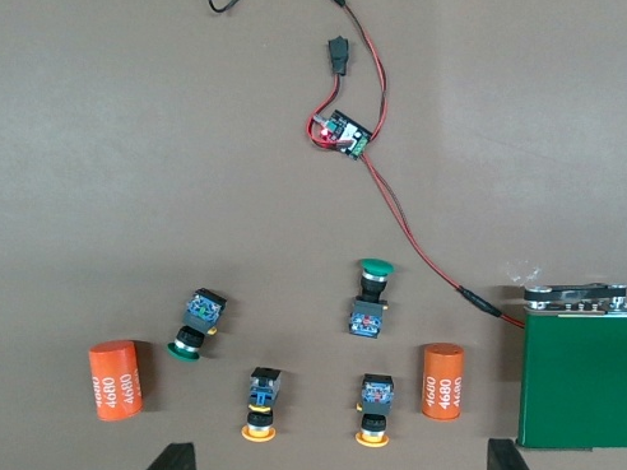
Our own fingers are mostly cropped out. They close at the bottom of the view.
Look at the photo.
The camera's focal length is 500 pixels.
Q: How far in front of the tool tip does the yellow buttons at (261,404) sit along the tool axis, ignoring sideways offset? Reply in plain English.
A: Something like 384 millimetres.
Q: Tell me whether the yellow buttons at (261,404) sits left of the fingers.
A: Yes
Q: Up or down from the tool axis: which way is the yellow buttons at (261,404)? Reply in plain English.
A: You'd move down.
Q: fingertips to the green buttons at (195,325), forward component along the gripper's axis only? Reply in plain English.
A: 385 millimetres more.
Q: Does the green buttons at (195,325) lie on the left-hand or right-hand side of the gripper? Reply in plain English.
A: Left, no doubt.
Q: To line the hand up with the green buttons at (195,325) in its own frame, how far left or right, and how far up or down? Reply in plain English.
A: It's 192 millimetres to the left and 39 millimetres down.
